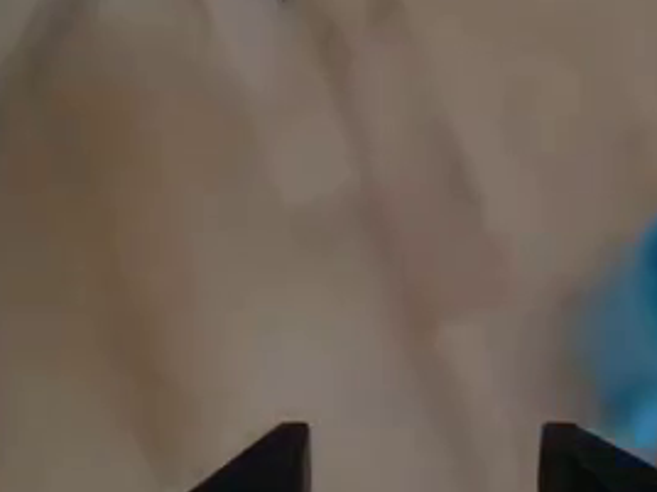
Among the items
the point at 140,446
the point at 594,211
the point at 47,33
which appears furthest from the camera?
the point at 594,211

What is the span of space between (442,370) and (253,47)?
7.19 inches

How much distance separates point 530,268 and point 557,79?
0.332 feet

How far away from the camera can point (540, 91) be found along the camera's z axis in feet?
1.329

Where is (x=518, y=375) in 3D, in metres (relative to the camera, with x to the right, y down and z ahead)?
(0.088, 0.061, 0.362)

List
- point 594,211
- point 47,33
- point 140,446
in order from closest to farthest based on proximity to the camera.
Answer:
1. point 47,33
2. point 140,446
3. point 594,211

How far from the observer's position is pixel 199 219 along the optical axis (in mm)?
377

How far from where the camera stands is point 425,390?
35.8cm

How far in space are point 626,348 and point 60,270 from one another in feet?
0.815

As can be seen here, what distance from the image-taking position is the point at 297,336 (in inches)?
14.28

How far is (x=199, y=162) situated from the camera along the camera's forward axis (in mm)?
385

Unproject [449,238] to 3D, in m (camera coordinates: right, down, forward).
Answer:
(0.058, -0.003, 0.380)

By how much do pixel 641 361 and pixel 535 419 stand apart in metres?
0.075

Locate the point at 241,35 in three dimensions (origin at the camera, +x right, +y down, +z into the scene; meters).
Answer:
(-0.042, -0.102, 0.404)

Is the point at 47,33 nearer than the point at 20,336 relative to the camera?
Yes

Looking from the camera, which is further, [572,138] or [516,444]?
[572,138]

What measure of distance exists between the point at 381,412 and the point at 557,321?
0.312 feet

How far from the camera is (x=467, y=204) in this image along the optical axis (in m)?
0.386

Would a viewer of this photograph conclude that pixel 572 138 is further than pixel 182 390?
Yes

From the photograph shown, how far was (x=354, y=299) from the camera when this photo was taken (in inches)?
14.53

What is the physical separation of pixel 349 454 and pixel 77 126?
200mm

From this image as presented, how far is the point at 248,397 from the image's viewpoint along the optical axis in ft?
1.160

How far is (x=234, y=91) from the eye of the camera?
1.299 feet
